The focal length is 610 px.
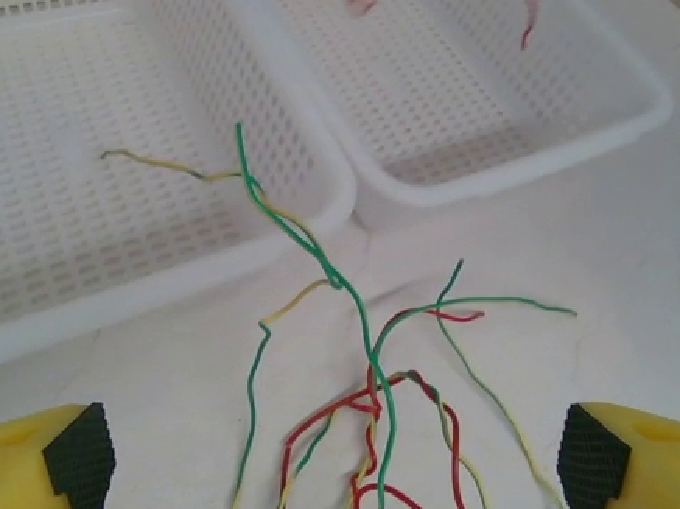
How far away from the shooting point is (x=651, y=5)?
69.6 cm

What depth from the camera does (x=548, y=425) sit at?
0.41 metres

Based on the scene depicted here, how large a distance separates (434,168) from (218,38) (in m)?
0.20

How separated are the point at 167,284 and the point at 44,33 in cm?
31.1

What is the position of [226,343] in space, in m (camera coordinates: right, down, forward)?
(-0.072, 0.055, 0.390)

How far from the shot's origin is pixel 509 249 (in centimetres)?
47.3

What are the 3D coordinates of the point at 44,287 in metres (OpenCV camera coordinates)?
(-0.184, 0.020, 0.376)

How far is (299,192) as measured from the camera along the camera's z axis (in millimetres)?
373

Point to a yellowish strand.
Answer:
[159,162]

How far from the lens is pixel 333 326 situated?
0.41 m

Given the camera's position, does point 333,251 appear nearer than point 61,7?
Yes

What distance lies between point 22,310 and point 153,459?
0.394 ft

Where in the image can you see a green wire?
[291,226]

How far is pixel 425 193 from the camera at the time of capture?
350mm

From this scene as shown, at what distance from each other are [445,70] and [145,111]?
27.1 cm

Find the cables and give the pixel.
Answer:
(369, 439)

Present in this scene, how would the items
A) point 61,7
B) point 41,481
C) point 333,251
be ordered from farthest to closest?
point 61,7 → point 333,251 → point 41,481

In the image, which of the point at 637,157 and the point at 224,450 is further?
the point at 637,157

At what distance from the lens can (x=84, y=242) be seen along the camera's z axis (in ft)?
1.30

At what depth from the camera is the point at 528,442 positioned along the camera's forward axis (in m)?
0.40
